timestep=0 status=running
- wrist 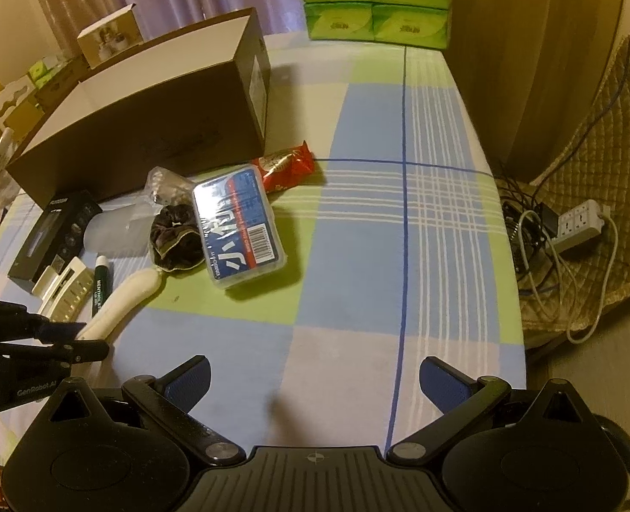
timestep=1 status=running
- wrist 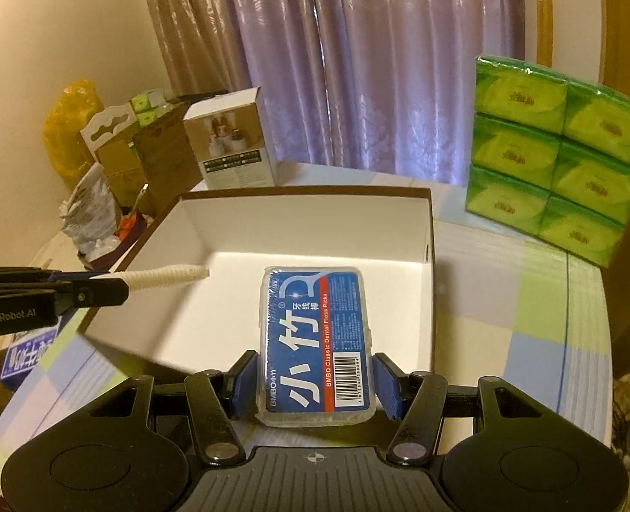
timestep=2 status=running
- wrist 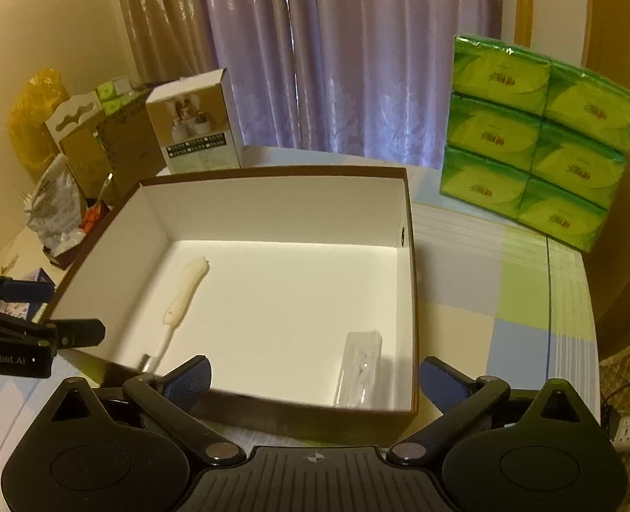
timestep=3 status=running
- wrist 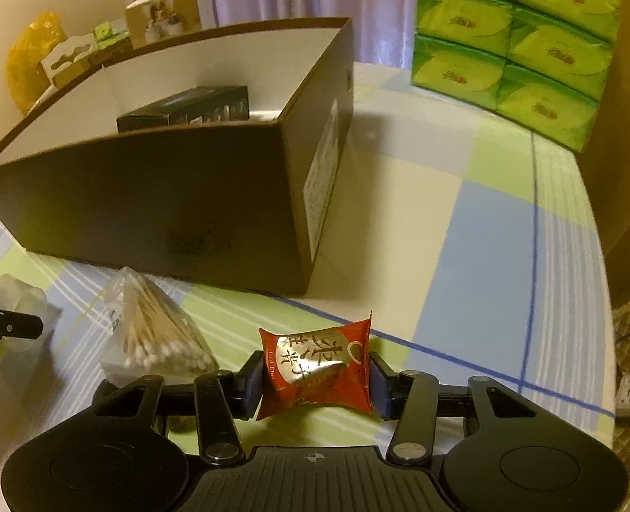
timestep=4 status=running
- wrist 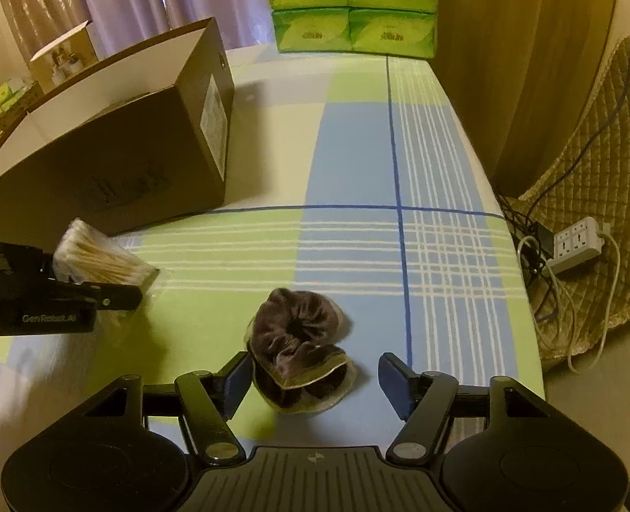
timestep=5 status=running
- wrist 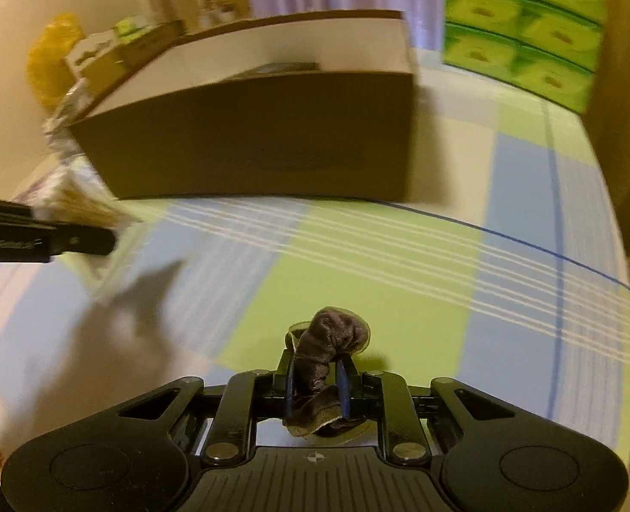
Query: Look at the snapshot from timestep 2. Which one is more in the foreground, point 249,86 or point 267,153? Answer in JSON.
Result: {"value": "point 267,153"}
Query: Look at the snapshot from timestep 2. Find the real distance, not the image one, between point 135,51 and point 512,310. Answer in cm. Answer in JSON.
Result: {"value_cm": 206.1}
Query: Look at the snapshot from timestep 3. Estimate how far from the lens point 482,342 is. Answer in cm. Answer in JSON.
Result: {"value_cm": 17.0}
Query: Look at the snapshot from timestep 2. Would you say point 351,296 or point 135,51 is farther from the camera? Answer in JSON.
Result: {"value": "point 135,51"}
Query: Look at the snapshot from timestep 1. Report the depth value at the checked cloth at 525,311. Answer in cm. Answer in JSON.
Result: {"value_cm": 32.7}
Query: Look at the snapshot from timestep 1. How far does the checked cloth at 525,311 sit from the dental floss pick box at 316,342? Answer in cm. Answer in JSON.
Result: {"value_cm": 32.3}
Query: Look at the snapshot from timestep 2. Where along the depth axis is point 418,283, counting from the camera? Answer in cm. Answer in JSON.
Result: {"value_cm": 35.9}
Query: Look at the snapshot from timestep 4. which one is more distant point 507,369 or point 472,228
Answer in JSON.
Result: {"value": "point 472,228"}
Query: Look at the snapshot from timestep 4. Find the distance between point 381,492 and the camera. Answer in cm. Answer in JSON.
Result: {"value_cm": 4.3}
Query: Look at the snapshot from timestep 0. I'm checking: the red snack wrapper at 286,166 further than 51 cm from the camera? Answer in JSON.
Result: {"value": false}
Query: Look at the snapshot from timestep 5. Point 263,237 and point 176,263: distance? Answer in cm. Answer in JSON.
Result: {"value_cm": 8.0}
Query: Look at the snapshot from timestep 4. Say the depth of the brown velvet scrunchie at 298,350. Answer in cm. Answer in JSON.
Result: {"value_cm": 14.2}
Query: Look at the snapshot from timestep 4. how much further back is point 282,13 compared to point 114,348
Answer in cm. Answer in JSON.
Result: {"value_cm": 21.6}
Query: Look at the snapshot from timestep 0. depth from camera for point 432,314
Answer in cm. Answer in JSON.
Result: {"value_cm": 21.1}
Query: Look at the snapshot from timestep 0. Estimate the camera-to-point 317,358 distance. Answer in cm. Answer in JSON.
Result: {"value_cm": 20.5}
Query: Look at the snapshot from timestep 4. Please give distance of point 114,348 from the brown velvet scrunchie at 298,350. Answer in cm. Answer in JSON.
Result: {"value_cm": 15.7}
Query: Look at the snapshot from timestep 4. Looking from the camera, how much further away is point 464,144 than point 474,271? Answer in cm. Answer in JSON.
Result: {"value_cm": 8.1}
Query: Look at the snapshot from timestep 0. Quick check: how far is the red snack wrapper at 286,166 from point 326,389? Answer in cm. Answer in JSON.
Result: {"value_cm": 19.4}
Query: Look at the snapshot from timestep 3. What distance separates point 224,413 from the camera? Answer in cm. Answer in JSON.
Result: {"value_cm": 7.0}
